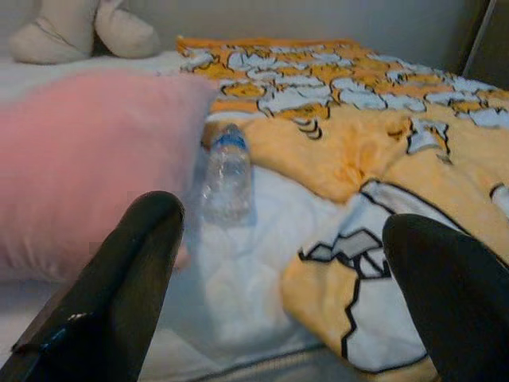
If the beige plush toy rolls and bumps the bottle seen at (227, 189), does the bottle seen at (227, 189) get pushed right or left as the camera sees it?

Right.

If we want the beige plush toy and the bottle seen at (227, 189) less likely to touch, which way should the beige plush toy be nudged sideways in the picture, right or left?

Left.

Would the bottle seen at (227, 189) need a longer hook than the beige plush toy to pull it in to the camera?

No.

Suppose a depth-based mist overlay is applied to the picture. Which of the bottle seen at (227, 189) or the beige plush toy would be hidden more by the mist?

The beige plush toy.

